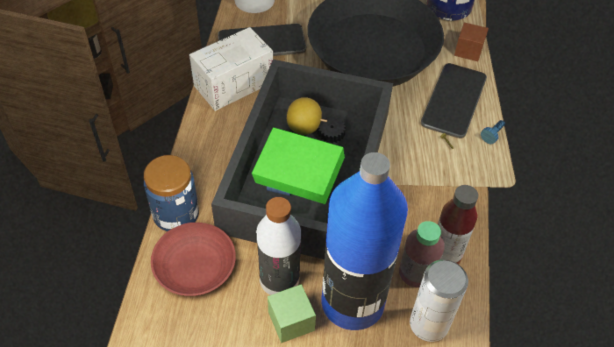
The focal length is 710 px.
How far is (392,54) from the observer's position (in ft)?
4.197

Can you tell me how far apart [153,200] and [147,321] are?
0.165m

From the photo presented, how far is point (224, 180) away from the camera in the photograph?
3.329 ft

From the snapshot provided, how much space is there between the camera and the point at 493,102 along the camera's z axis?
4.000 feet

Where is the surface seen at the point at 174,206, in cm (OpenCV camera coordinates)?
(-18.4, 4.6, 99.1)

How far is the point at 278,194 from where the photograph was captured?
1.089m

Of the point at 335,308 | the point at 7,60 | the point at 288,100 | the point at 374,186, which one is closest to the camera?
the point at 374,186

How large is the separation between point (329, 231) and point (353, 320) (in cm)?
17.2

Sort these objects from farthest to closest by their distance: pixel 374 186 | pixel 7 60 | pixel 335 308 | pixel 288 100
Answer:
pixel 7 60, pixel 288 100, pixel 335 308, pixel 374 186

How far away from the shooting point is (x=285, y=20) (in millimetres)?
1335

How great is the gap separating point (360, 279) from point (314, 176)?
22.6cm

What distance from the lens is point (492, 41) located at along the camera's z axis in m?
2.672

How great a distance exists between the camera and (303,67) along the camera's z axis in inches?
45.45

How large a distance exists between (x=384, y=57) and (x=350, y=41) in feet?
0.235

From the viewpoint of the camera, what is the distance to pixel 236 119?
1184mm

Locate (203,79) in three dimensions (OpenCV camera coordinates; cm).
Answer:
(-16.9, -15.5, 116.4)

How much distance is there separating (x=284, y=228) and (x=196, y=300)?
19.9 cm

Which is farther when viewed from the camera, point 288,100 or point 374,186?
point 288,100

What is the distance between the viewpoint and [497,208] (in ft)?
7.273

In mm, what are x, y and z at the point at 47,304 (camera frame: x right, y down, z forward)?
(-728, 368, 1982)

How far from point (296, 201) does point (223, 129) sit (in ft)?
0.622

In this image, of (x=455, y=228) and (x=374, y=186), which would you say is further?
(x=455, y=228)
